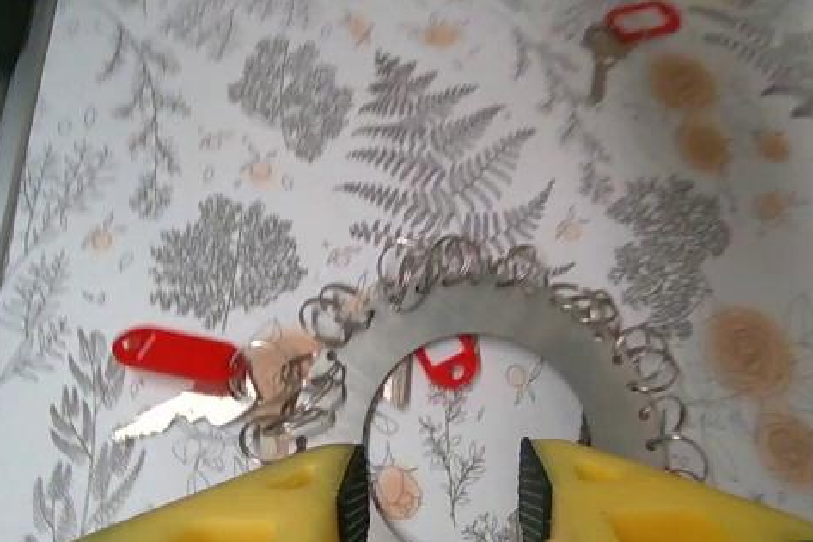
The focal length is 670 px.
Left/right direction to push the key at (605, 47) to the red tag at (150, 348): left.
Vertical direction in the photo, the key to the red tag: down.
